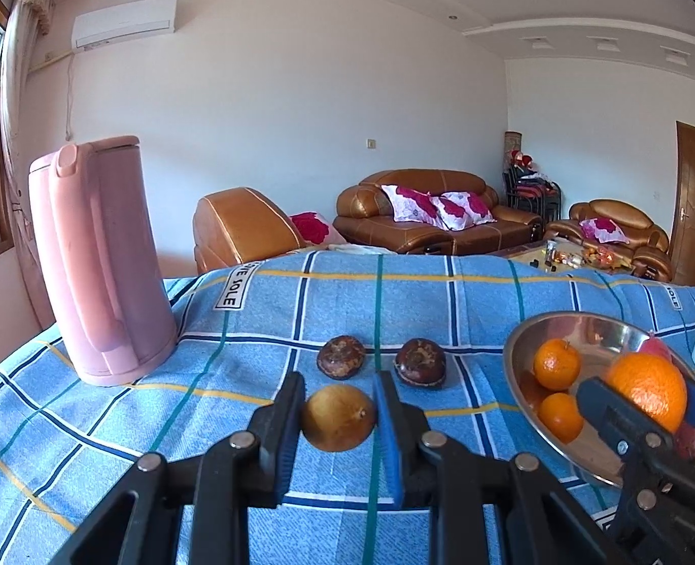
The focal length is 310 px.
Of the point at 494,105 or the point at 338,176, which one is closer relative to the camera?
the point at 338,176

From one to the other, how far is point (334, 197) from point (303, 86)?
1.04 meters

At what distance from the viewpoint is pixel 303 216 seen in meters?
2.02

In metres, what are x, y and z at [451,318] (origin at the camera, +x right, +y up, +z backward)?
(0.106, -0.035, -0.303)

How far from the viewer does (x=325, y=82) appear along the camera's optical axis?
2.30 m

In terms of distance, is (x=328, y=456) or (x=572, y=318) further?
(x=572, y=318)

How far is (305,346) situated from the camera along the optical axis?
29.2 centimetres

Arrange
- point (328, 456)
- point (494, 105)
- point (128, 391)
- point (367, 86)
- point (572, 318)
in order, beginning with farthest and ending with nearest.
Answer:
1. point (494, 105)
2. point (367, 86)
3. point (572, 318)
4. point (128, 391)
5. point (328, 456)

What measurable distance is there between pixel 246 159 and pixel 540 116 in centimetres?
392.8

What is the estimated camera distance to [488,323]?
11.61 inches

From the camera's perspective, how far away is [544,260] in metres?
1.58

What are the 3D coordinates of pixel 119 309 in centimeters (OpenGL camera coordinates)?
(-20.1, -2.0, -22.1)

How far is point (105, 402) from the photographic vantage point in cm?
20.6

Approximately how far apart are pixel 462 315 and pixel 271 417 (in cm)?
25.7

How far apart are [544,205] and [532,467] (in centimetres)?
410.0

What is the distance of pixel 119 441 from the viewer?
0.550 feet

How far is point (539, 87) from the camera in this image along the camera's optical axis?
10.294 feet

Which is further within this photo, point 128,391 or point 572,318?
point 572,318

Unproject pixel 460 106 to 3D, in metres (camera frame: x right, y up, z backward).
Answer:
(1.376, 2.158, -3.167)

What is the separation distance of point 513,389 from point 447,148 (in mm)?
3598

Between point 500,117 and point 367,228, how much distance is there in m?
3.12

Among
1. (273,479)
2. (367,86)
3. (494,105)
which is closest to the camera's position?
(273,479)

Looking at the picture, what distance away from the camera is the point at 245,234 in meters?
1.14
